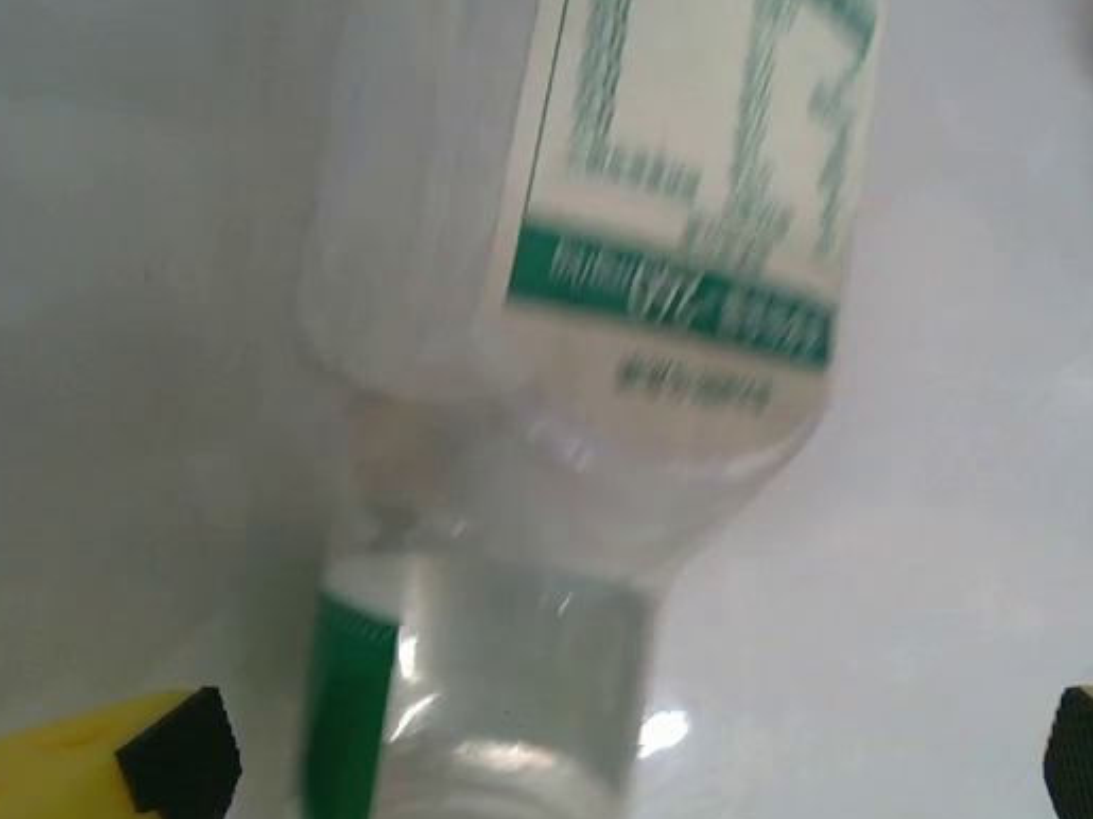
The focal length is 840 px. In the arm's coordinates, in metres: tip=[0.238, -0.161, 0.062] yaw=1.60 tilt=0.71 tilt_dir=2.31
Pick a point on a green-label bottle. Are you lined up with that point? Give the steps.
Green-label bottle: pixel (578, 232)
Going straight down, the gripper lands at: (476, 640)
Gap right in the picture ≈ -0.016 m, ignoring height (the point only appears right of the landing spot because of the viewpoint)
Gap up in the picture ≈ 0.051 m
Picture right, in the arm's axes = (cos(yaw), sin(yaw)) = (cos(1.60), sin(1.60)) = (-0.029, 1.000)
Picture up, in the arm's axes = (-sin(yaw), cos(yaw)) = (-1.000, -0.029)
Move = gap right · picture right + gap up · picture up = -0.016 · (-0.029, 1.000) + 0.051 · (-1.000, -0.029) = (-0.051, -0.017) m
Goal = tip + move = (0.238, -0.161) + (-0.051, -0.017) = (0.187, -0.178) m
Distance to move = √((-0.051)² + (-0.017)²) = 0.054 m
Lined up (within 0.02 m)? 0.054 ≥ 0.02, so no
